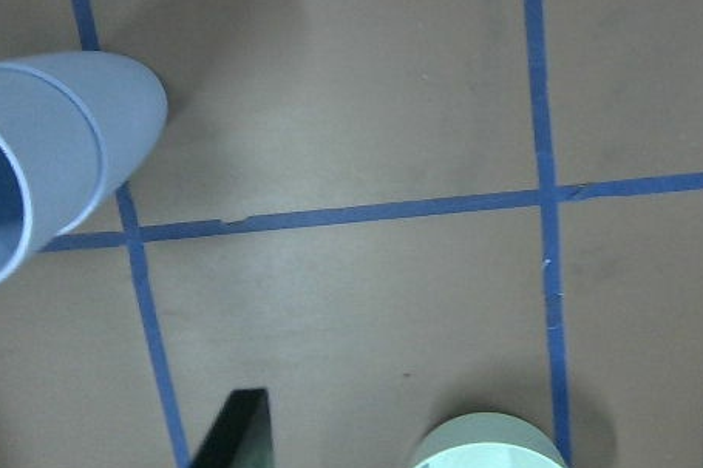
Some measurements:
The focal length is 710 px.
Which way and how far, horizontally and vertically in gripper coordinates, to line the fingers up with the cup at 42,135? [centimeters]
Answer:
Left by 16.4 centimeters and up by 5.0 centimeters
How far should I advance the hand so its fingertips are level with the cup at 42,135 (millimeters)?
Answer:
123 millimeters
